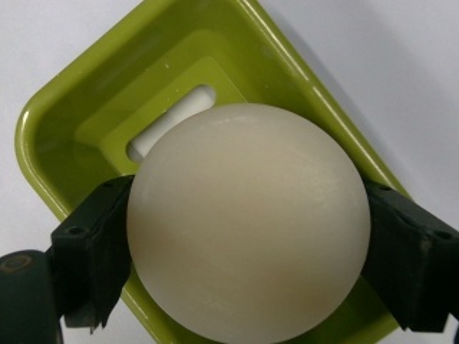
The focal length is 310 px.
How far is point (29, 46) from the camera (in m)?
0.132
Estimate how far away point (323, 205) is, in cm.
7.3
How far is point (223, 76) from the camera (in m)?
0.119
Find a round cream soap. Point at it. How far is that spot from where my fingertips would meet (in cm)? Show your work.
Where the fingertips would meet: pixel (235, 190), depth ≈ 11.2 cm
Round cream soap: pixel (247, 225), depth ≈ 7.4 cm
Forward = object depth − fingertip depth = 7.4 − 11.2 = -3.8 cm
Right of the fingertips ≈ 0.0 cm
Down from the fingertips ≈ 0.6 cm
Distance = √(forward² + right² + down²) = √((-3.8)² + 0.0² + 0.6²) = 3.8 cm
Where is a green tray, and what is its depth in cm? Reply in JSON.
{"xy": [184, 45], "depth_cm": 11.2}
